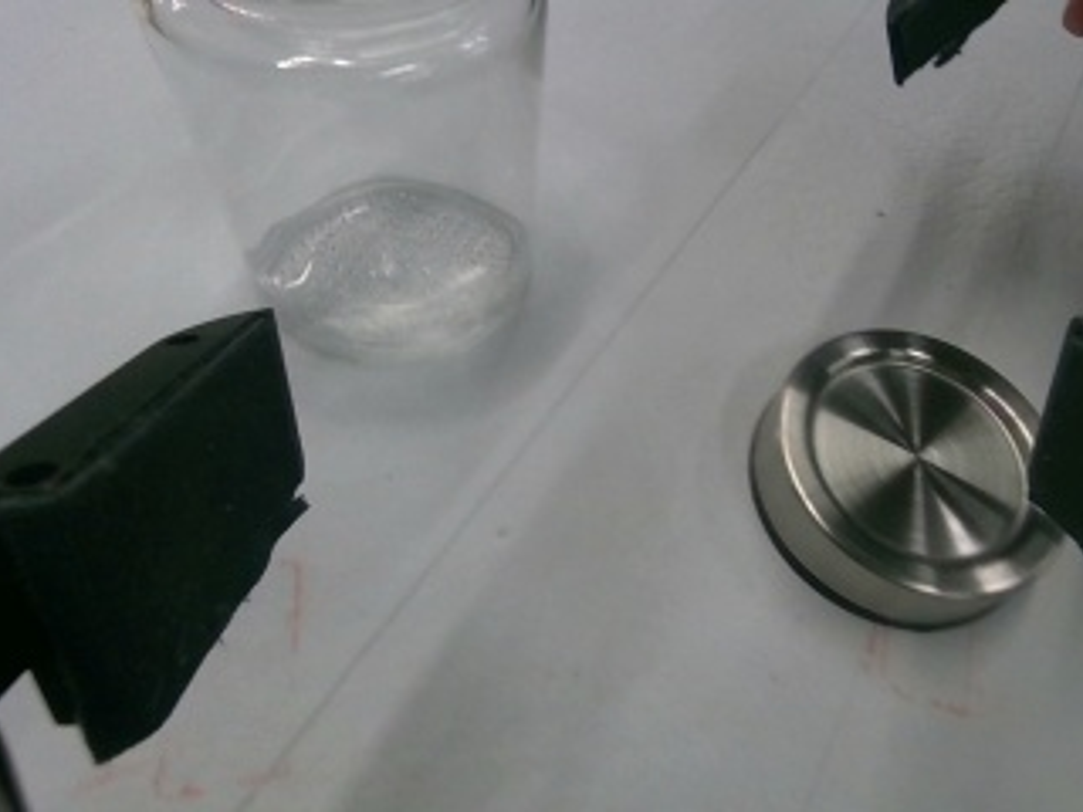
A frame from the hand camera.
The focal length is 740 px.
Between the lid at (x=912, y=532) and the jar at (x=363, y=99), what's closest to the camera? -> Closer: the lid
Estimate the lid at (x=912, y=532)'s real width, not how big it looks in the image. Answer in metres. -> The lid at (x=912, y=532): about 0.068 m.
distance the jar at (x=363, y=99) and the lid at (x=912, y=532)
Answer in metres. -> About 0.197 m apart.
